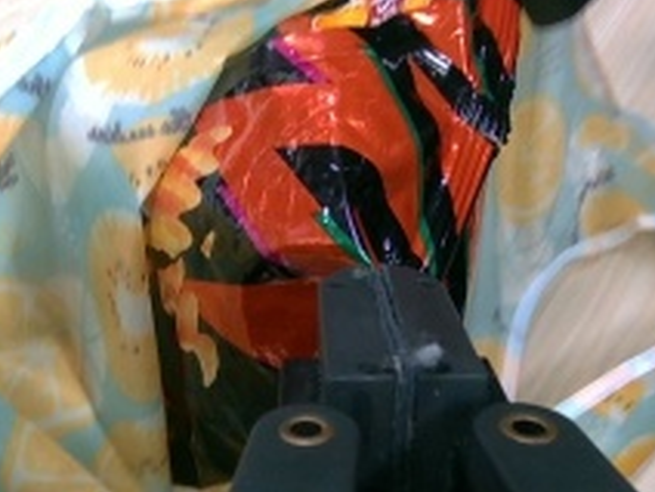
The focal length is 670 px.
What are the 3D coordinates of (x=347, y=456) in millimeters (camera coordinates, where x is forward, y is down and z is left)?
(66, 21, -2)

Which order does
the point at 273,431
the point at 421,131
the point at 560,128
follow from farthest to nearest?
the point at 560,128 → the point at 421,131 → the point at 273,431

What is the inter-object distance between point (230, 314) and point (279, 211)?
0.087ft

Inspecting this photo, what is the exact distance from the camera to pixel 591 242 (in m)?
0.312

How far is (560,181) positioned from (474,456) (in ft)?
0.852

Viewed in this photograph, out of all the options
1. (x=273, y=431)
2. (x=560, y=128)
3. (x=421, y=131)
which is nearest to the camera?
(x=273, y=431)

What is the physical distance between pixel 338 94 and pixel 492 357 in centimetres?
15.7

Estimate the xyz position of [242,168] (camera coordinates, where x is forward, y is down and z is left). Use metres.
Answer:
(0.150, -0.017, 0.019)

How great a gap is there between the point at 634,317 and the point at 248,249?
221 mm

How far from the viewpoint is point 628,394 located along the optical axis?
26.0cm

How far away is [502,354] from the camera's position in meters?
0.265

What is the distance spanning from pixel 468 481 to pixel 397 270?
5.0 cm

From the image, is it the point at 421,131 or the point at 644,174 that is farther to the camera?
the point at 644,174

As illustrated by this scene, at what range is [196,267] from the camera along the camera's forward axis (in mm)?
156

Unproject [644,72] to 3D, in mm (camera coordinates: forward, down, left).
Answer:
(373, -95, -174)

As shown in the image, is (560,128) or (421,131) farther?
(560,128)

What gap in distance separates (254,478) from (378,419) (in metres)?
0.021

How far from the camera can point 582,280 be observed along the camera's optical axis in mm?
304

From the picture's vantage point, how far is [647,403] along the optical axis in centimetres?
26.1

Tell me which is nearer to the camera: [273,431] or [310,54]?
[273,431]

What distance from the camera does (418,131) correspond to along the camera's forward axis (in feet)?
0.461

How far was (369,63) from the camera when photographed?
143 millimetres

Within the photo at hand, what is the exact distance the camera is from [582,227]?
311mm
